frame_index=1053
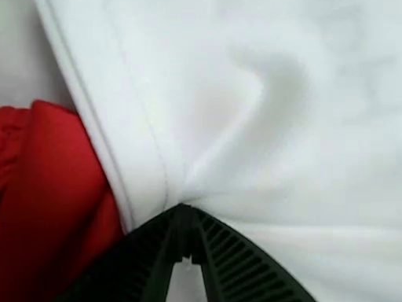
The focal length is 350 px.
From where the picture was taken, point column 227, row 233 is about 13 centimetres away.
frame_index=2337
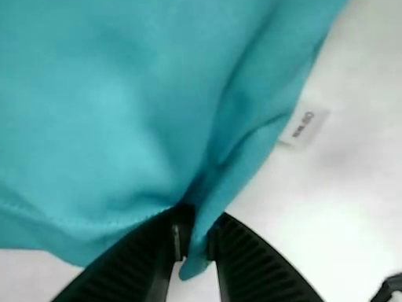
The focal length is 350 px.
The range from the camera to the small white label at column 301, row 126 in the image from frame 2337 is 10 centimetres.
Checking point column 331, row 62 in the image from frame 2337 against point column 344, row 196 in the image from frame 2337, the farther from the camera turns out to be point column 344, row 196 in the image from frame 2337.
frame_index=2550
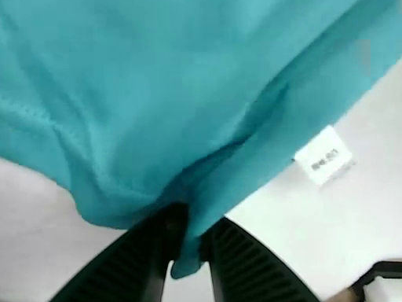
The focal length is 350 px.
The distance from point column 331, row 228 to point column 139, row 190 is 9 centimetres.
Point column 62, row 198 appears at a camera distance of 14 centimetres.
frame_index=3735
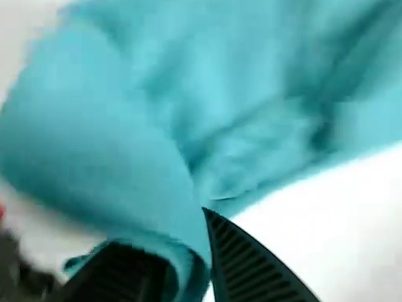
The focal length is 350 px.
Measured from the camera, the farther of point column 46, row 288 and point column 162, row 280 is point column 46, row 288.
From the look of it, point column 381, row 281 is 23 centimetres from the camera.
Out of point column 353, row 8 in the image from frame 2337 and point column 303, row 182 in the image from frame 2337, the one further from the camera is point column 303, row 182 in the image from frame 2337.
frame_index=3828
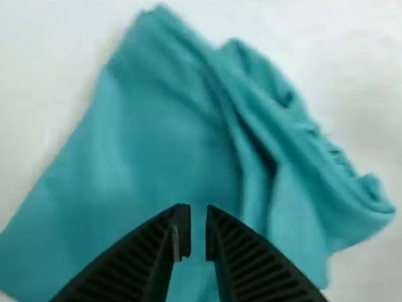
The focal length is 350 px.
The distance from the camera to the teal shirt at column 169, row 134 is 18 centimetres.
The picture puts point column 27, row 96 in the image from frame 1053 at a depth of 14 centimetres.
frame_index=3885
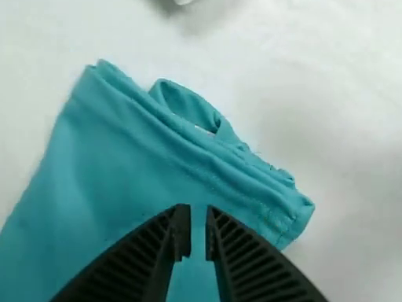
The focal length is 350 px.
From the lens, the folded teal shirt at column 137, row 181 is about 21 centimetres away.
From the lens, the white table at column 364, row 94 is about 20 centimetres away.
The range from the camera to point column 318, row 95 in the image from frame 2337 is 10 centimetres.
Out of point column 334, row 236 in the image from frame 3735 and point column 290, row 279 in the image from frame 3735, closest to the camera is point column 290, row 279 in the image from frame 3735.
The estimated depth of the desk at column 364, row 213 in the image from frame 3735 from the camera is 21 centimetres.
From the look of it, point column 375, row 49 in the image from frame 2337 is 9 centimetres from the camera.
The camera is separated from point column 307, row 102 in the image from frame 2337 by 10 centimetres.
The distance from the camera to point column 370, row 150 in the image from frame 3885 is 21 centimetres.
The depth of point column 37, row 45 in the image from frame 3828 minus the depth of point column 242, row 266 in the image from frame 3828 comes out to 10 centimetres.
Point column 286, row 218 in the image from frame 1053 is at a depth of 17 centimetres.
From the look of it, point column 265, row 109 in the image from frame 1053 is 16 centimetres from the camera.
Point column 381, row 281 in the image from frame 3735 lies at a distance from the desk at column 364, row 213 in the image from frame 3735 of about 6 centimetres.
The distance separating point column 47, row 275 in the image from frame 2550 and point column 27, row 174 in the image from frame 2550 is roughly 5 centimetres.
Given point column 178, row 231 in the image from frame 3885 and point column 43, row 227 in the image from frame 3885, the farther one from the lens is point column 43, row 227 in the image from frame 3885.
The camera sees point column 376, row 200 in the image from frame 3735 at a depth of 21 centimetres.
